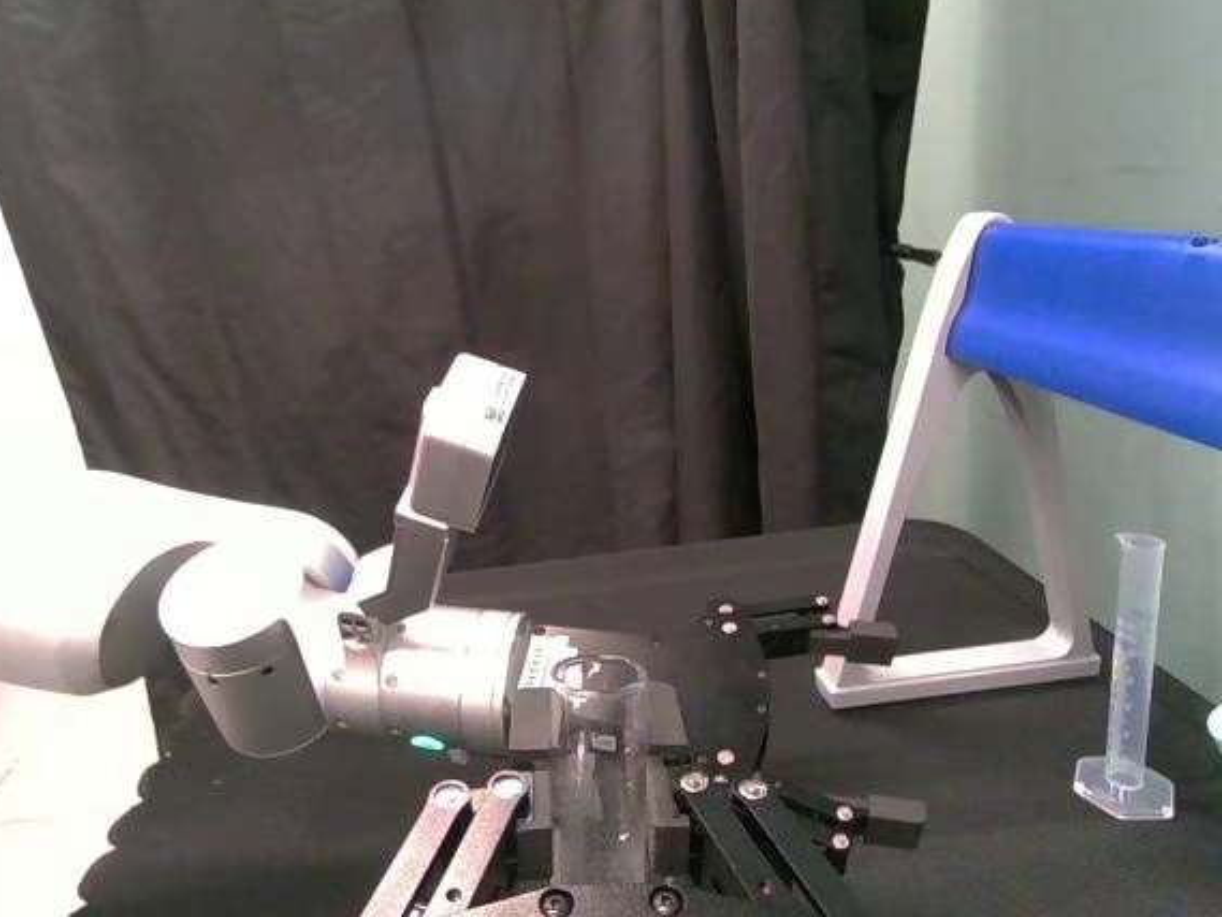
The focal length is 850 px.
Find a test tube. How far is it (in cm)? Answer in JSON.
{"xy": [1115, 782], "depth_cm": 40.3}
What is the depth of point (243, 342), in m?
1.246
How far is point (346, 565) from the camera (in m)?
0.385
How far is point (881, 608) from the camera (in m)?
0.591
